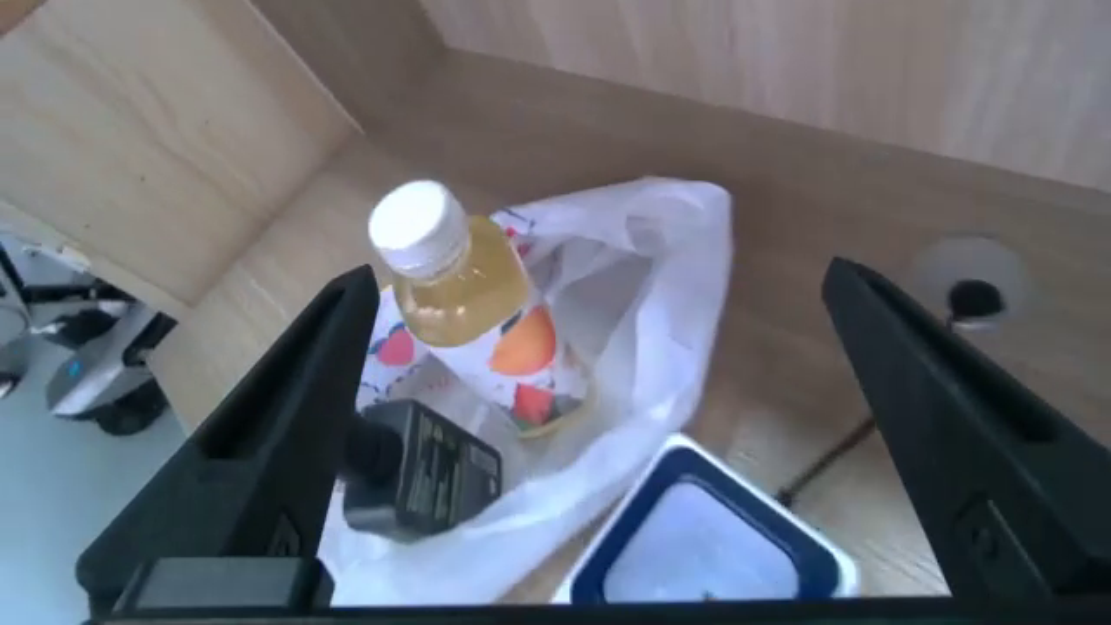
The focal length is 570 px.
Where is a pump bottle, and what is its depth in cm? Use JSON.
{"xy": [427, 469], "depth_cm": 28.6}
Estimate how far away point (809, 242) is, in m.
0.368
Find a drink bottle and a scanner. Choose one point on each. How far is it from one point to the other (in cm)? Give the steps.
Drink bottle: at (455, 269), depth ≈ 25.1 cm
Scanner: at (712, 539), depth ≈ 23.7 cm
Gap across the image ≈ 15.7 cm
Depth gap = 25.1 - 23.7 = 1.4 cm
Distance = √(gap across the image² + depth gap²) = √(15.7² + 1.4²) = 15.8 cm
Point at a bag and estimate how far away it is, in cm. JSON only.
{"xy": [669, 243], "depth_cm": 35.1}
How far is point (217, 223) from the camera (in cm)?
60.1
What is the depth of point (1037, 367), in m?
0.282
